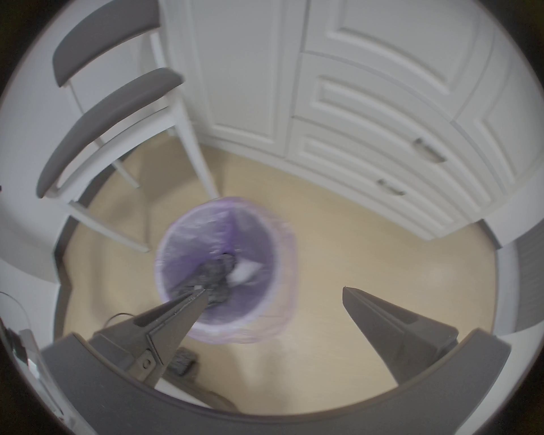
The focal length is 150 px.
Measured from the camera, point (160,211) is 52.3 centimetres away.
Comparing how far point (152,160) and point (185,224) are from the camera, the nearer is point (185,224).
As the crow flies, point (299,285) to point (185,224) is 37.1 centimetres.
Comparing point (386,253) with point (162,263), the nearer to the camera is point (162,263).
